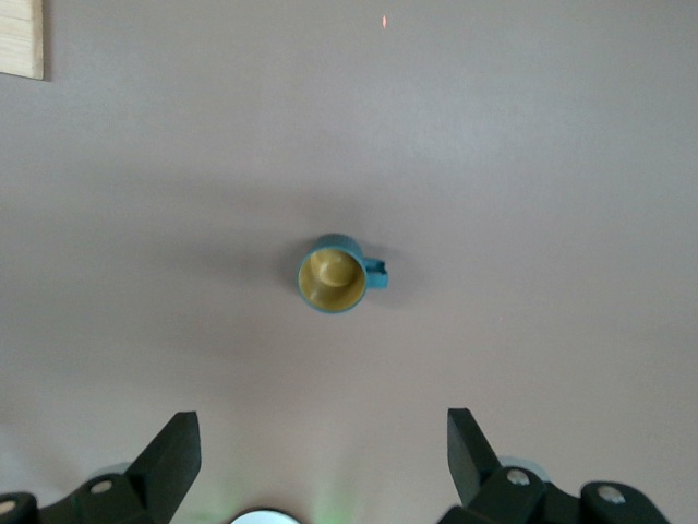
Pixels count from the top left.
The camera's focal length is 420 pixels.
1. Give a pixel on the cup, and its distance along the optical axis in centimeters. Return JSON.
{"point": [333, 274], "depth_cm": 57}
